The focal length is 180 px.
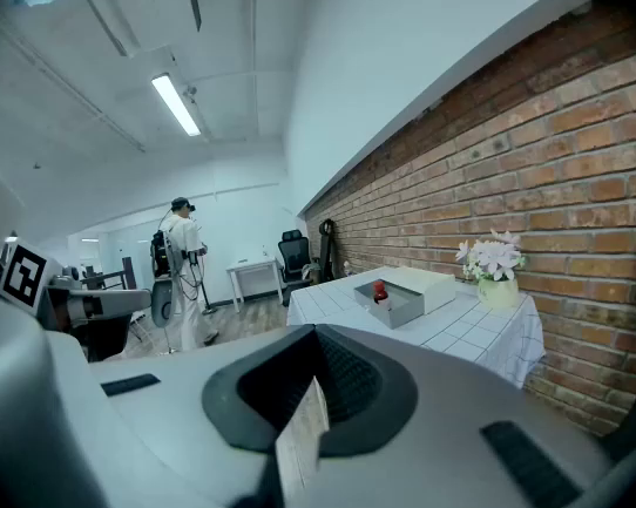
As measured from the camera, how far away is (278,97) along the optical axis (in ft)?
6.724

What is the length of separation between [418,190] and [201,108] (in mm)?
3178

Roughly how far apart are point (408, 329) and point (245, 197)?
3368mm

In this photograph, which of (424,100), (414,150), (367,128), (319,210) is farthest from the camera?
(319,210)

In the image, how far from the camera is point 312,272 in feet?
5.879

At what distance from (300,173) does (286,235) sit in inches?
44.94

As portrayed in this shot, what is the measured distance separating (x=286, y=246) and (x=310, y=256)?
479mm

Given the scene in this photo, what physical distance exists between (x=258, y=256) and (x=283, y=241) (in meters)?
0.657

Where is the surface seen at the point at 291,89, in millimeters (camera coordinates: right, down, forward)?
(-331, -2108, 1726)

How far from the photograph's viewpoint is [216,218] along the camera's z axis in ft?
9.862

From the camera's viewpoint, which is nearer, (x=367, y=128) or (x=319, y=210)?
(x=367, y=128)

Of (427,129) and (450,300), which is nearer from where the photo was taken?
(450,300)

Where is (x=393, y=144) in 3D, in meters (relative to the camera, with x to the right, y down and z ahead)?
(0.386, -0.543, 0.758)

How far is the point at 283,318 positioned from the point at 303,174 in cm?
191.7

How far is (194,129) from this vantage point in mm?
1986

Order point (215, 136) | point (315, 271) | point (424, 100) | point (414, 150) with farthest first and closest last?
1. point (215, 136)
2. point (315, 271)
3. point (414, 150)
4. point (424, 100)

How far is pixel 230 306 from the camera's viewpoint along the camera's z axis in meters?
3.049

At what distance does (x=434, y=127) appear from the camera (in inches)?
20.24

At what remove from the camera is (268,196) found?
10.471ft

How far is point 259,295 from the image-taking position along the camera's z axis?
3246 millimetres

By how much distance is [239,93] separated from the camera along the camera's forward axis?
182.9 centimetres

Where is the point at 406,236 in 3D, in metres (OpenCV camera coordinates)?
(0.457, -0.086, 0.857)

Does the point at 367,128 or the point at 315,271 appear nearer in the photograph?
the point at 367,128
